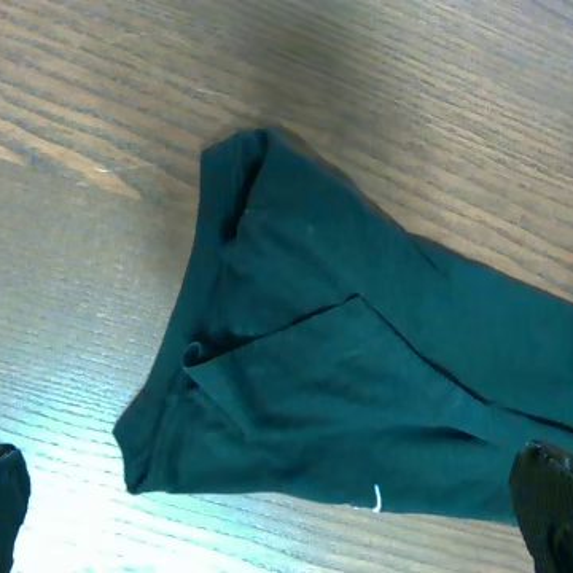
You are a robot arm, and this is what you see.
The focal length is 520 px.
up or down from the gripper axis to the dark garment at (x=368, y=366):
down
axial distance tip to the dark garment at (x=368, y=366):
0.173 m
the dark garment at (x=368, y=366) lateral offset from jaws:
right 0.055 m
